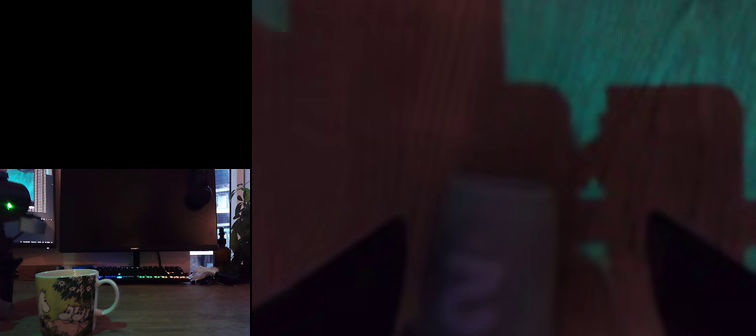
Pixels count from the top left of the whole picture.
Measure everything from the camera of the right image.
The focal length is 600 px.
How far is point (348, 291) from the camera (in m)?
0.095
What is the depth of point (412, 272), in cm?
15.3
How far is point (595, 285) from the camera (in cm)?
15.0
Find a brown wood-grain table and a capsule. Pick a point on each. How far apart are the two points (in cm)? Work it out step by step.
Brown wood-grain table: pixel (736, 31), depth ≈ 13.7 cm
Capsule: pixel (487, 290), depth ≈ 12.9 cm
Difference in the image plane ≈ 8.0 cm
Depth difference = 13.7 − 12.9 = 0.8 cm
Total distance = √(difference in the image plane² + depth difference²) = √(8.0² + 0.8²) = 8.0 cm
